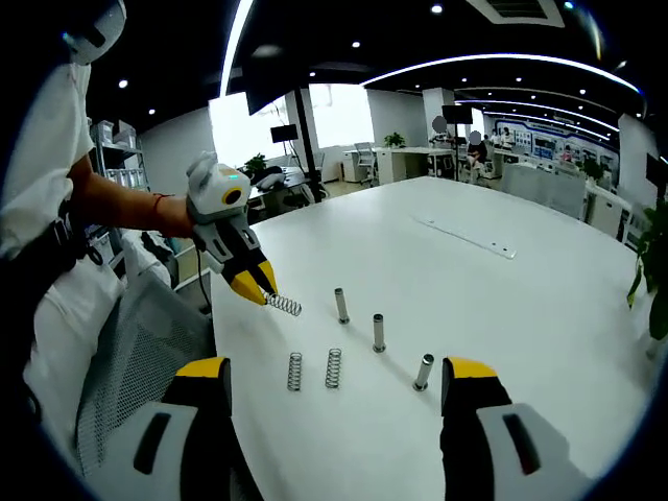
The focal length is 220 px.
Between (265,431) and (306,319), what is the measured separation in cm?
18.5

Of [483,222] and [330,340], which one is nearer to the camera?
[330,340]

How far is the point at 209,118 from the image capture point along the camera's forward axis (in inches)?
125.15

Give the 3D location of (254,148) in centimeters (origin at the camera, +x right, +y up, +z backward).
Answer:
(-171.3, 225.9, -388.3)

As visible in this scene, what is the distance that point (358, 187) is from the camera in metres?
4.33

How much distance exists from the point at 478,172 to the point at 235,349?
454.6 centimetres

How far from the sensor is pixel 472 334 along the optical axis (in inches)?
9.89

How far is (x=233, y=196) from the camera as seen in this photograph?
23.7cm

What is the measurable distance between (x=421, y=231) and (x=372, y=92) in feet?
18.99

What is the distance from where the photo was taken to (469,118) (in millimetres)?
2512

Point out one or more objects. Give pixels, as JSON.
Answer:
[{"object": "window", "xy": [334, 116]}]

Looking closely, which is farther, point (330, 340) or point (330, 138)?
point (330, 138)

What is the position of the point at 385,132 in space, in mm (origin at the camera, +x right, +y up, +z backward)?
(1266, 3357, -5042)

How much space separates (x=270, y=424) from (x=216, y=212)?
259 mm

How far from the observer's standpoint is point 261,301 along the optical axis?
0.819 ft

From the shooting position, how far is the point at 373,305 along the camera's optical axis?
0.34 m

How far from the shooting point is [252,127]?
368.3cm

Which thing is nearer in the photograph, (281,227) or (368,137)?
(281,227)
